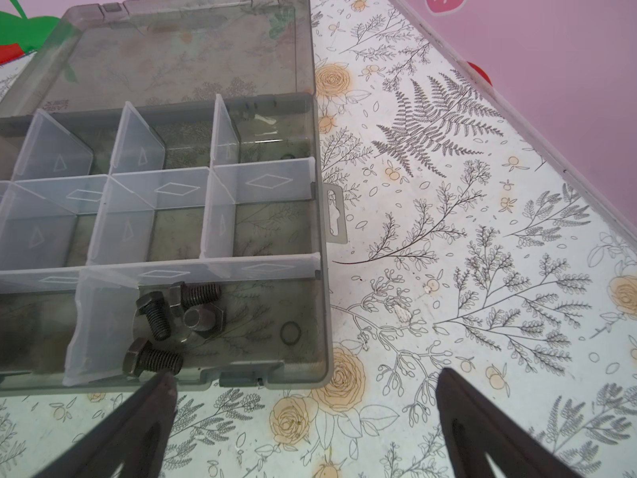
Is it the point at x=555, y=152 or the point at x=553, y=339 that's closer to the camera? point at x=553, y=339
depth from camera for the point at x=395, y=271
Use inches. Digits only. 8.5
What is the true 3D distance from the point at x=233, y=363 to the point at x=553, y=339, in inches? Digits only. 9.0
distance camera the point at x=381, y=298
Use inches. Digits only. 8.3
